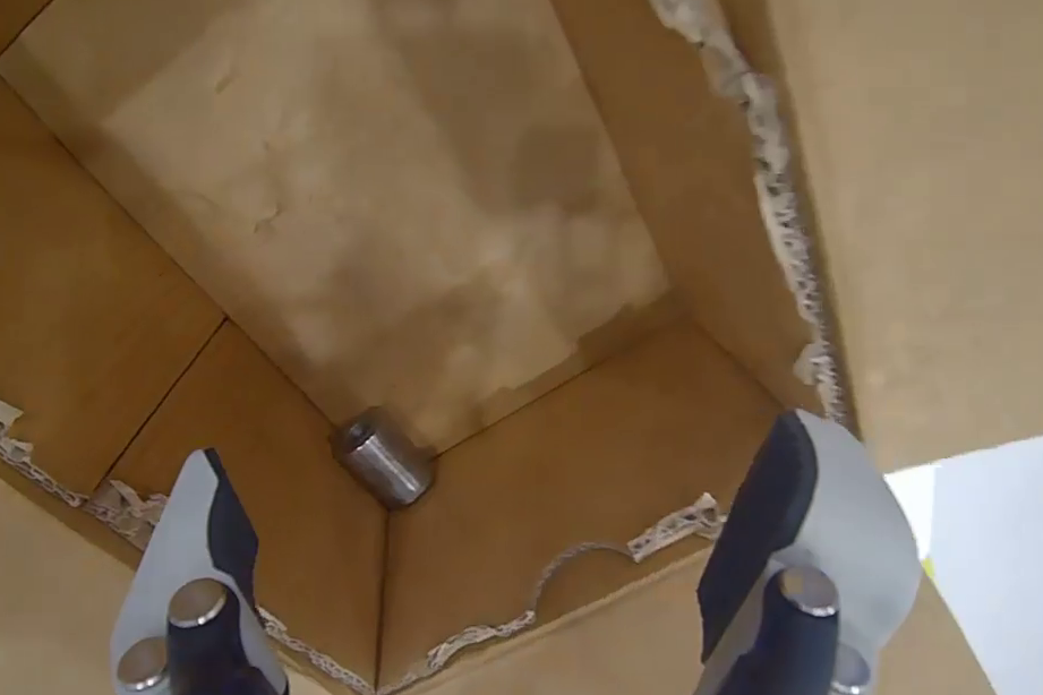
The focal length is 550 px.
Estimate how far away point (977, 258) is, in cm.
14.1
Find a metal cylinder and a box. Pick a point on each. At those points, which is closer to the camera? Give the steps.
Metal cylinder: at (387, 463), depth ≈ 32.8 cm
Box: at (237, 127), depth ≈ 25.1 cm
Depths: 25.1 < 32.8
Closer: box
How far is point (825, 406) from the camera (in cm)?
19.1
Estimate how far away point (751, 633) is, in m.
0.074
